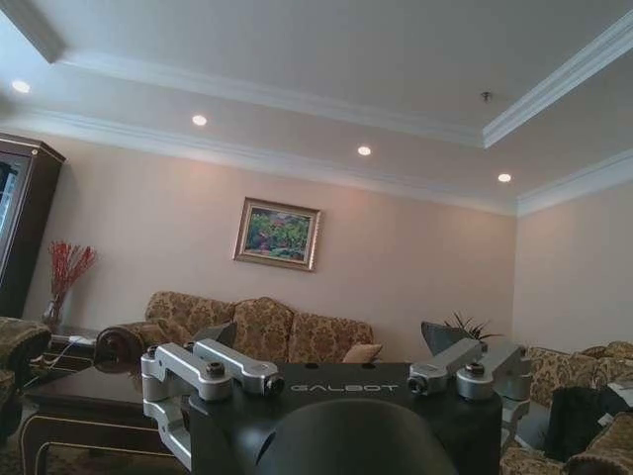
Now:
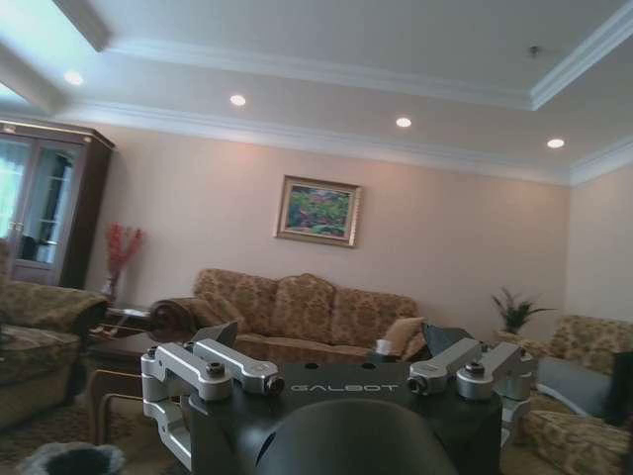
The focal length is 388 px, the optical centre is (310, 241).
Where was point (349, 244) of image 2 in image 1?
[308, 268]
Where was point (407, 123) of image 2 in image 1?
[368, 151]
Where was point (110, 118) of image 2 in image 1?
[61, 129]
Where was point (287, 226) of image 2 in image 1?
[246, 248]
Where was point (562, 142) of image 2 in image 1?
[509, 177]
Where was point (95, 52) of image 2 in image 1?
[47, 64]
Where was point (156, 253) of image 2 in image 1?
[107, 274]
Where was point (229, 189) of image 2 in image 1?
[188, 209]
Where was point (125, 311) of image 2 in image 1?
[69, 338]
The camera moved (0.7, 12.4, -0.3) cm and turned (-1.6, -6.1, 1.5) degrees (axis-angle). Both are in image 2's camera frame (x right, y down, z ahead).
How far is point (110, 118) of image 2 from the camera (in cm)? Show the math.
In image 1: (61, 129)
Lens distortion: small
With the camera's turn undone = (61, 129) rotated by (1.6, 6.1, -1.5) degrees = (111, 130)
Shift in y = 130 - 118 = 12 px
Pixels from centre = 130 - 241 = -111 px
Depth = (focal length * move down - pixels from centre * move ahead) / shift = (388 * 12.4 - (-111) * (-0.3)) / 12 = (4811.2 - 33.3) / 12 = 4777.9 / 12 = 398.2 cm
